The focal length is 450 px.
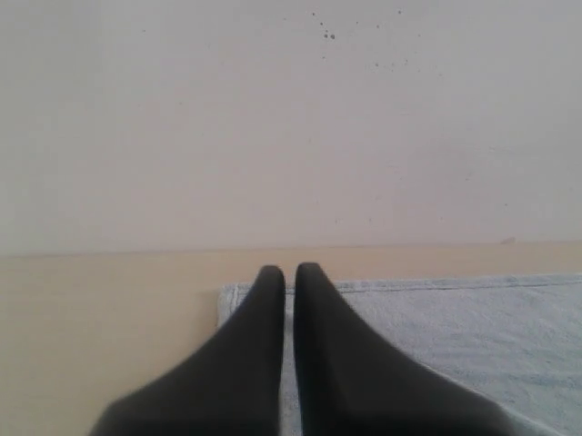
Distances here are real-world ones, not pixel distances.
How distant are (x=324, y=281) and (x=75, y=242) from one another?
2.288 ft

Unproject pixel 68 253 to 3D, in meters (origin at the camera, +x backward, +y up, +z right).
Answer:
(-0.714, -0.089, -0.349)

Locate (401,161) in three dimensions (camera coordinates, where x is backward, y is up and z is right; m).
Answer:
(-0.675, 0.055, 0.169)

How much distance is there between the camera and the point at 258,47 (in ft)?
2.032

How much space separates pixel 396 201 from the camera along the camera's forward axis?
2.285 feet

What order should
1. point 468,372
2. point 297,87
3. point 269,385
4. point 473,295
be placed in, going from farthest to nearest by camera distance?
point 297,87 > point 473,295 > point 468,372 > point 269,385

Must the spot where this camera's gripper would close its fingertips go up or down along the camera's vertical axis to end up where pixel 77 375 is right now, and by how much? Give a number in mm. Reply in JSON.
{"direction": "down", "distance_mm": 143}

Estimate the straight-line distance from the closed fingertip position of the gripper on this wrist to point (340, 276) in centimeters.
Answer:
51.1

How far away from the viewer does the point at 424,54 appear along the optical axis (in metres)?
0.625

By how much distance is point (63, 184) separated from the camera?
2.218ft

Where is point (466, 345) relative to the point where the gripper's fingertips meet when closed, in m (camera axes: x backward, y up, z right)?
(-0.351, -0.122, 0.182)

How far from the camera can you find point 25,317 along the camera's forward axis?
54.7 cm

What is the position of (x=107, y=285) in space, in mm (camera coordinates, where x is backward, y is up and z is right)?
(-615, -120, -248)

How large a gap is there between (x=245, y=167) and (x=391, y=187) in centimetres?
22.6

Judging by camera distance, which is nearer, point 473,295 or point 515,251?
point 473,295

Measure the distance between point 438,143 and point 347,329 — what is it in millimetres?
630

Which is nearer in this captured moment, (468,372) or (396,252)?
(468,372)

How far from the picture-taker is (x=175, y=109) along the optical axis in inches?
25.32

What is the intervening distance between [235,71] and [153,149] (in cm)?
16.8

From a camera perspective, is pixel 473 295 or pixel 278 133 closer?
pixel 473 295

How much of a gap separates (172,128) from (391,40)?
1.092 ft

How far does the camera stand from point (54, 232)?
0.702m

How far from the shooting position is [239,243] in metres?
0.715

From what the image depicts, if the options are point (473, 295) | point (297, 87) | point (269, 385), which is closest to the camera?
point (269, 385)

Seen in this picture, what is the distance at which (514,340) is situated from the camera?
1.573 ft

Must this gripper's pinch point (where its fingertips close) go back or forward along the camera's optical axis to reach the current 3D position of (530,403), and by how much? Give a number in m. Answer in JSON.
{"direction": "forward", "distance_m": 0.276}

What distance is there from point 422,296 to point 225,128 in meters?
0.356
